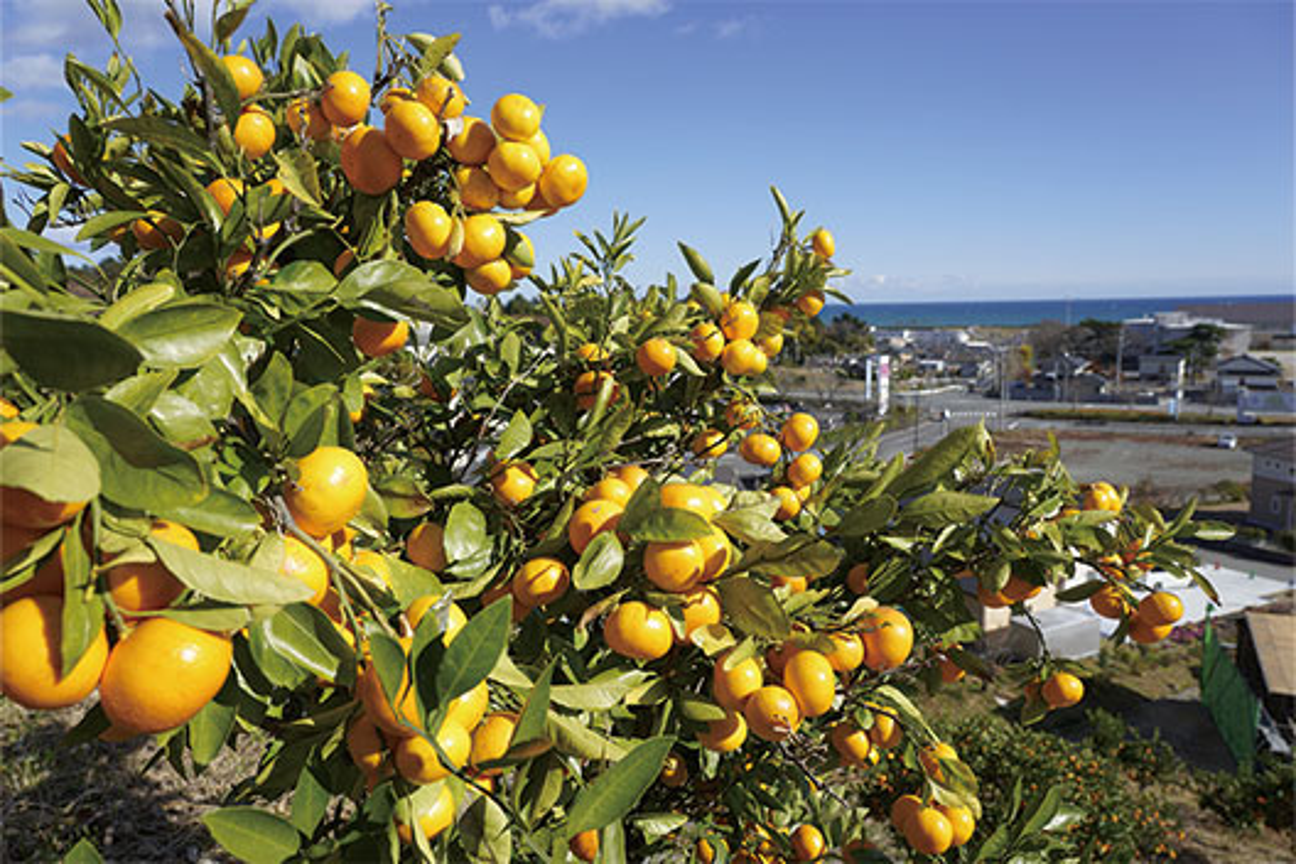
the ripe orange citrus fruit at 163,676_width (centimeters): 6.4
